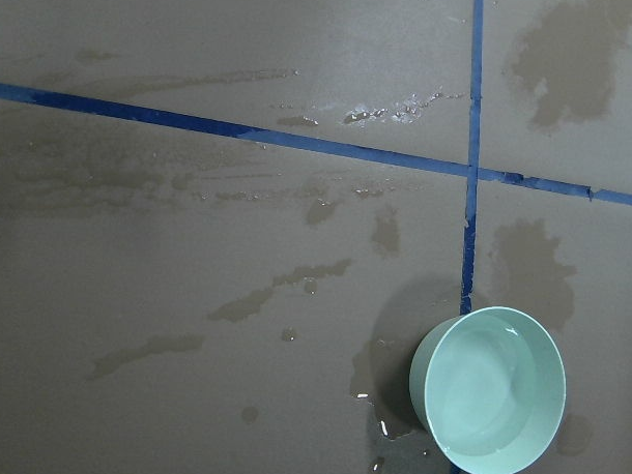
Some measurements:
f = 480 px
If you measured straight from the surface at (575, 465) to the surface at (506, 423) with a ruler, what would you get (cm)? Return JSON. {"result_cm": 9.8}
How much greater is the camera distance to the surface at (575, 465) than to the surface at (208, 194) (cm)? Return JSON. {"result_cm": 7.5}
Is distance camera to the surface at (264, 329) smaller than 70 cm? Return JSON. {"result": true}
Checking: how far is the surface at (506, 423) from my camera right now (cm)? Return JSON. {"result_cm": 37.3}
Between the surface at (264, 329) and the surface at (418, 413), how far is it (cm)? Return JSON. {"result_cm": 12.9}
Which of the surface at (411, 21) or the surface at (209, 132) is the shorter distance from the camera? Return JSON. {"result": "surface at (209, 132)"}
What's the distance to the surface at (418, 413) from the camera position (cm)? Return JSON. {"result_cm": 35.1}
